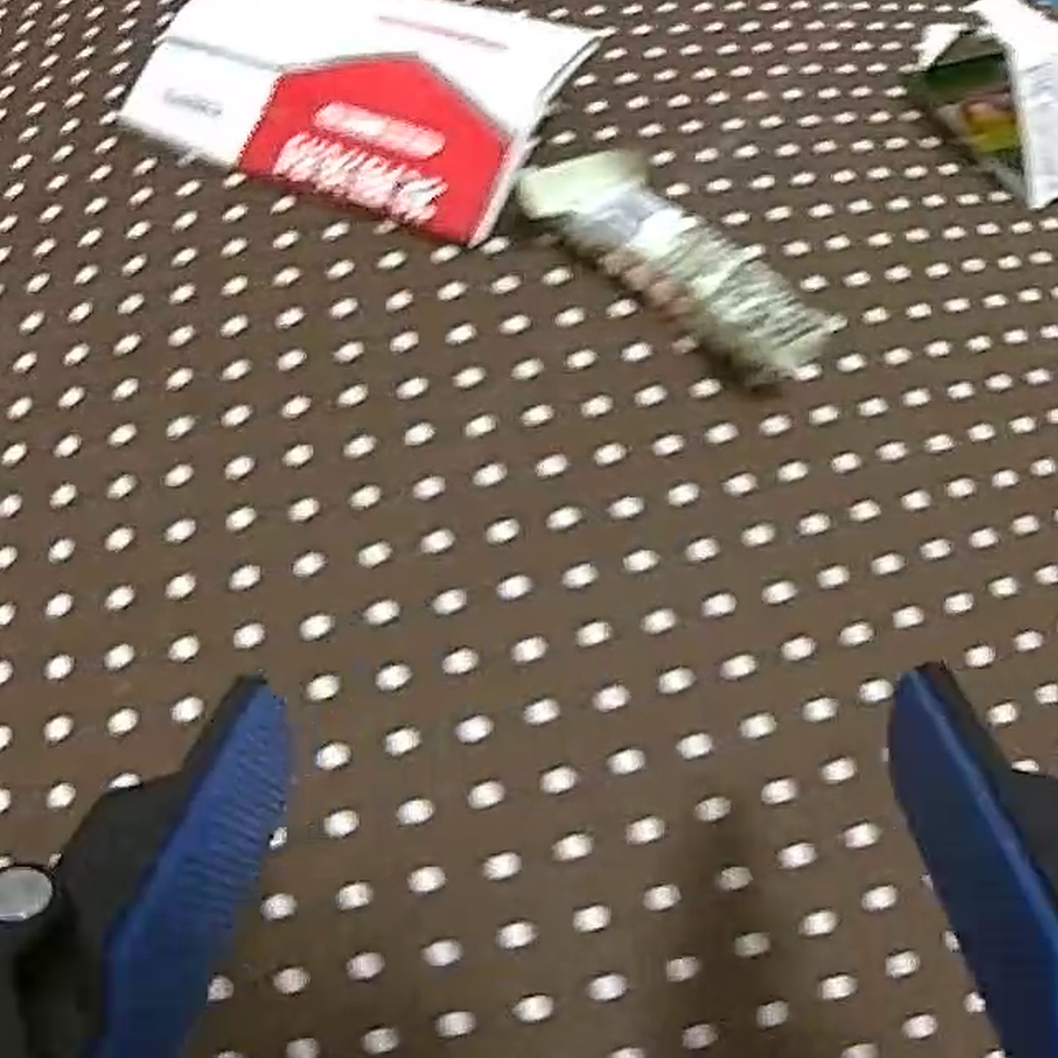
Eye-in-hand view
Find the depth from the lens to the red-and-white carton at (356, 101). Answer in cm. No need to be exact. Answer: 23
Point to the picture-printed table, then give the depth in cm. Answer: Not found.
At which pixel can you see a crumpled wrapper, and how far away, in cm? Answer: (678, 266), 22 cm
